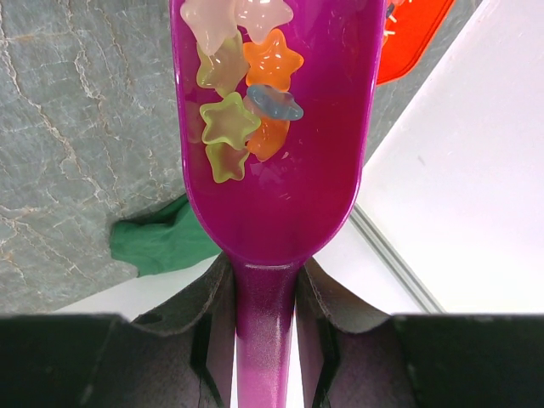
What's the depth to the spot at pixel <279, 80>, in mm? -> 99 mm
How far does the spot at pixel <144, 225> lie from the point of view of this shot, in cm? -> 40.4 cm
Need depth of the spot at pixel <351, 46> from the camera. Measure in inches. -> 3.6 in
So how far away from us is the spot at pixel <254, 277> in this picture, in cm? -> 11.4 cm
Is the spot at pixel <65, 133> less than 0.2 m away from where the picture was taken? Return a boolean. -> False
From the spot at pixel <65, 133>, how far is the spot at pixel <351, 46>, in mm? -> 261 mm
